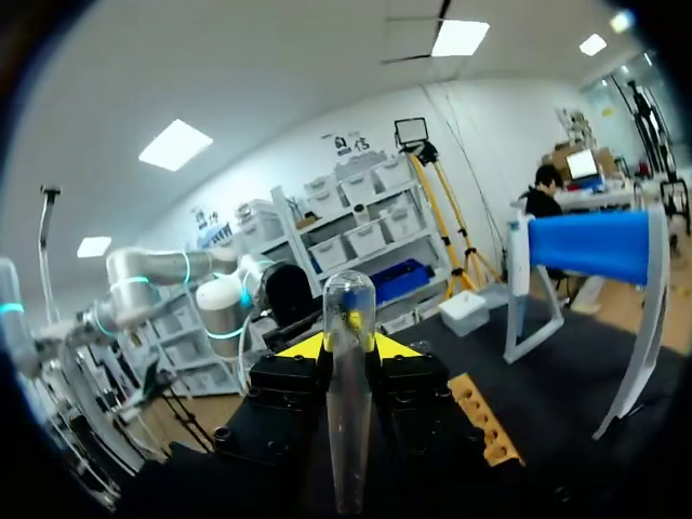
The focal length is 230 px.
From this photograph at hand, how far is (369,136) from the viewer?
2.328 meters

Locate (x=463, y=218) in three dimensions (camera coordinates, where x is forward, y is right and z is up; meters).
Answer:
(2.281, 1.240, 0.368)

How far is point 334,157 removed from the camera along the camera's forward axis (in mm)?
2368

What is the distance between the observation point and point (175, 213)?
2545 millimetres

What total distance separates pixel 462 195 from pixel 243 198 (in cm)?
252.1

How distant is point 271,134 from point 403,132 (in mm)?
1626

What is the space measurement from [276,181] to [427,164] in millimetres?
1691

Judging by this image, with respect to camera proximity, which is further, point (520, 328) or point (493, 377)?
point (493, 377)

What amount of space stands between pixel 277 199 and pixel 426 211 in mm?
1407

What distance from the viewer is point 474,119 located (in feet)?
7.245

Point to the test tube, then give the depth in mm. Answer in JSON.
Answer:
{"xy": [349, 410], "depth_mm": 94}

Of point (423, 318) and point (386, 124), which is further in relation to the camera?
point (386, 124)

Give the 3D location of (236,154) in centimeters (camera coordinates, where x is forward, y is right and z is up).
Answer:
(236.0, -140.0, 120.4)

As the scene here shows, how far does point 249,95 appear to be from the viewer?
1.541 meters

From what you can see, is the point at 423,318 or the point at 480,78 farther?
the point at 480,78

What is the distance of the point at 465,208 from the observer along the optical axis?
89.46 inches

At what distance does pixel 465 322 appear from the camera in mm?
517

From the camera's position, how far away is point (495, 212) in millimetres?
2242
